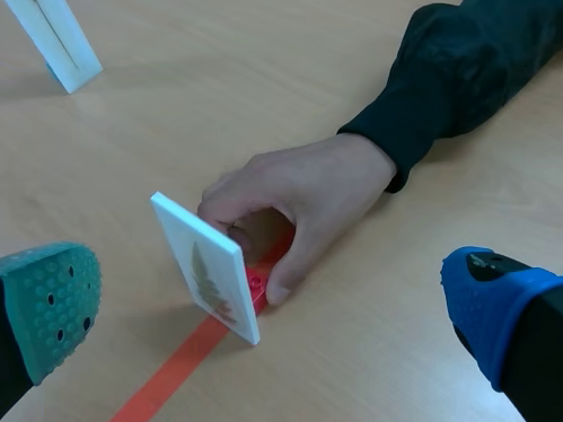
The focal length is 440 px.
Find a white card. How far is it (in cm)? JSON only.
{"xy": [38, 5], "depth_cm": 38.6}
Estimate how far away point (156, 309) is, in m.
0.325
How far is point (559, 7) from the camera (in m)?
0.349
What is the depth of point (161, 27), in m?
0.503
